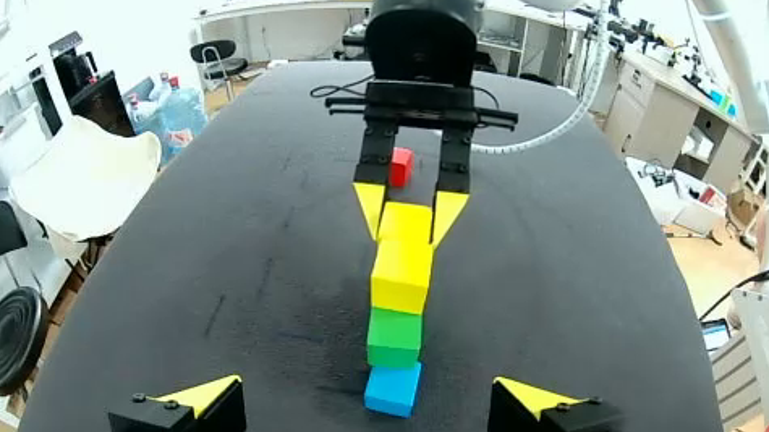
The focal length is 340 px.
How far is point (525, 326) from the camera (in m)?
0.256
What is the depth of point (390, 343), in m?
0.186
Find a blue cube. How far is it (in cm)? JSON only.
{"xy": [390, 389], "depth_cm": 19.7}
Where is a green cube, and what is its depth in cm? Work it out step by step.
Pixel: (394, 332)
Edge pixels: (367, 336), (420, 341)
Span in the image = sqrt((420 - 367)^2 + (341 - 336)^2) = 53 px
Real span: about 3.0 cm
Distance = focal length * real span / span in the image = 340 * 3.0 / 53 = 19.2 cm
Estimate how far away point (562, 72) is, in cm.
208.6
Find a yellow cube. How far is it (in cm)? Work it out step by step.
Pixel: (402, 271)
Edge pixels: (395, 309), (407, 242)
Span in the image = sqrt((407 - 395)^2 + (309 - 242)^2) = 68 px
Real span: about 3.9 cm
Distance = focal length * real span / span in the image = 340 * 3.9 / 68 = 19.5 cm
